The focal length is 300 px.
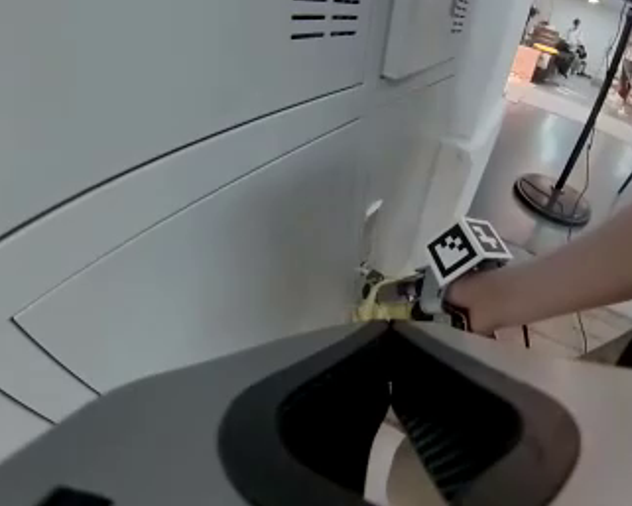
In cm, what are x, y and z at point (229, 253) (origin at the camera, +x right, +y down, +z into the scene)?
(-5.6, 0.1, 19.7)

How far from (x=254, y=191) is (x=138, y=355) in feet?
0.395

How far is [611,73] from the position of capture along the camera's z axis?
65.9 centimetres

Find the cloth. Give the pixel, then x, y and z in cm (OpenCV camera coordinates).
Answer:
(380, 300), at (9.4, 7.2, 44.2)

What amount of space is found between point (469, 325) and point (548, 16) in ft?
17.322

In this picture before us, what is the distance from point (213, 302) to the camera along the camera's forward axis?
20.7 cm

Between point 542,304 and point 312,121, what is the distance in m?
0.280

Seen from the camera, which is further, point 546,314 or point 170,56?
point 546,314

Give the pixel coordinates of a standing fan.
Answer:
(613, 71)

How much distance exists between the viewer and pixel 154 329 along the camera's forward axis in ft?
0.576

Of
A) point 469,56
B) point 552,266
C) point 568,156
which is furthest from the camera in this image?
point 568,156

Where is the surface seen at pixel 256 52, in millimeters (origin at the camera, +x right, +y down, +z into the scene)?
(-34, -99, 131)

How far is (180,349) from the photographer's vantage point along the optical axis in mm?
201

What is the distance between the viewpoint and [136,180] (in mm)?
124

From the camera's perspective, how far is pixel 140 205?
132 millimetres

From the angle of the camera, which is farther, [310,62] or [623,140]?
[623,140]

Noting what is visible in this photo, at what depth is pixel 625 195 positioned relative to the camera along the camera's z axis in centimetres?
114.4

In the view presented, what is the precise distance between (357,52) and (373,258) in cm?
33.9

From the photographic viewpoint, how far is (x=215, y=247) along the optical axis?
184 mm
